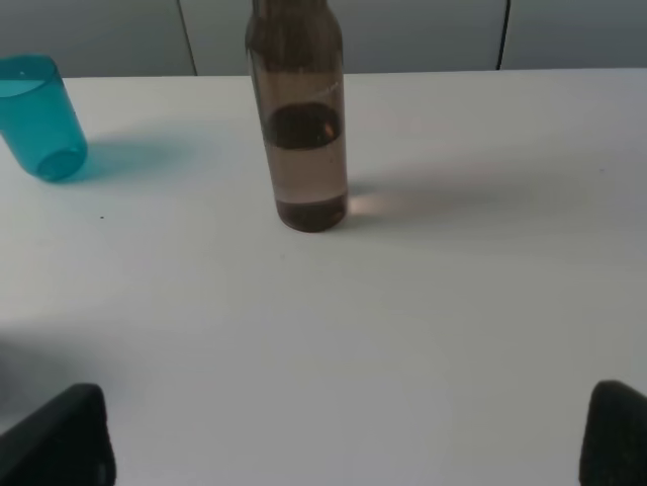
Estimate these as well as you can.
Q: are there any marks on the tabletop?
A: yeah, there are a couple of tiny dark specks on it.
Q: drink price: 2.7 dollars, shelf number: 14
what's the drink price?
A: 2.7 dollars
Q: What's the camera's distance to the teal cup near [39, 117]? A rough figure will do. Write numbers in words.
A: twenty-one inches
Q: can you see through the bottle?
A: yes, it's see-through
Q: Which is closer to where the photo was taken from, the point at [256, 304] or the point at [217, 129]?
A: the point at [256, 304]
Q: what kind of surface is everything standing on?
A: it's a plain, smooth white tabletop.
